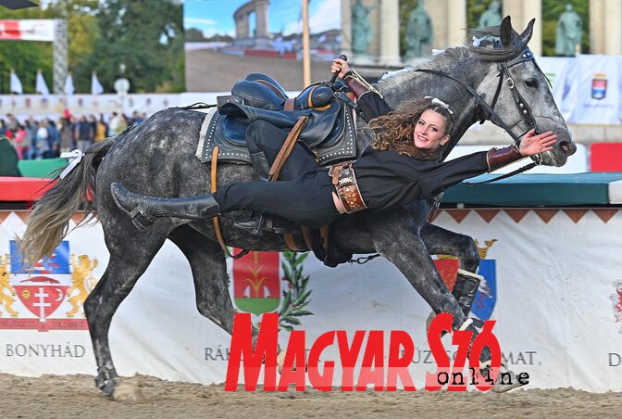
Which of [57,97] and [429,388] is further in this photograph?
[57,97]

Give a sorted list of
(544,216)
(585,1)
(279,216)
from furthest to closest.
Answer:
(585,1)
(544,216)
(279,216)

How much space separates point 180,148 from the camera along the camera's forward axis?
6.32 m

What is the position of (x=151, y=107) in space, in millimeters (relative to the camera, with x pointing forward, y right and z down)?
(32719, -5103, -3269)

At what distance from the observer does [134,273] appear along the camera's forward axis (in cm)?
649

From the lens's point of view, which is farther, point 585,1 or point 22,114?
point 585,1

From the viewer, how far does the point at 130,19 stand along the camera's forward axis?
6431 centimetres

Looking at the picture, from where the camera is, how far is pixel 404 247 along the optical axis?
226 inches

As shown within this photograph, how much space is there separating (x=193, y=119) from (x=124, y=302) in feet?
5.77

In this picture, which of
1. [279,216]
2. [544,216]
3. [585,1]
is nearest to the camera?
[279,216]

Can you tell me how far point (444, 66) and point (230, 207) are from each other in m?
1.55

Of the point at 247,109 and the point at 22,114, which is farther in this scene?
the point at 22,114

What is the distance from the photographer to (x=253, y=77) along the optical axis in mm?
6523

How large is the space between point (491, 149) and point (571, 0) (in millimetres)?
39745

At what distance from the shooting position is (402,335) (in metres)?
6.70

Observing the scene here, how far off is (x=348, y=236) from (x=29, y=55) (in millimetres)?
50400

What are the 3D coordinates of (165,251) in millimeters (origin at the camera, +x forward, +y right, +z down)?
(7480, -1065, 308)

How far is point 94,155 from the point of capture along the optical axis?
678cm

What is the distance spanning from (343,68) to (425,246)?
1238 mm

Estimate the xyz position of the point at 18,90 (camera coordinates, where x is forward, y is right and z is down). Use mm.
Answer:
(35781, -10238, -4157)

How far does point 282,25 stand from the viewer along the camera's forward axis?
29.5m

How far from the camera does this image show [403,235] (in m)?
5.75

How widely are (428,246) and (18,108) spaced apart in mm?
30997
